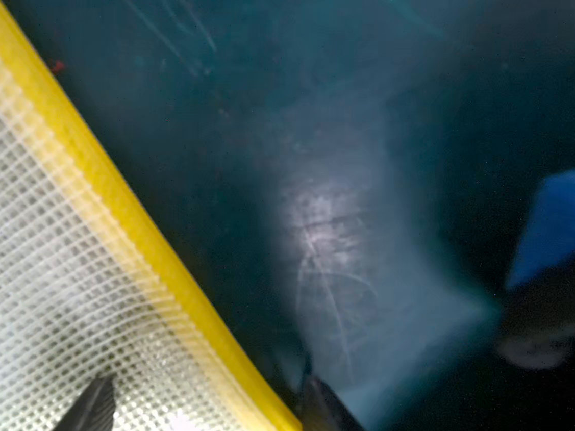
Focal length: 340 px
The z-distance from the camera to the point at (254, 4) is 2.6in.
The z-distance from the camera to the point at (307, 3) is 2.7in.
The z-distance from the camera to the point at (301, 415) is 3.6in.
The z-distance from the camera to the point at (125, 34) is 2.4in.
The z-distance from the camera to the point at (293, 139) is 3.0in.
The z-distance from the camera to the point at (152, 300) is 2.9in.
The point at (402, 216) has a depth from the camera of 3.5in.
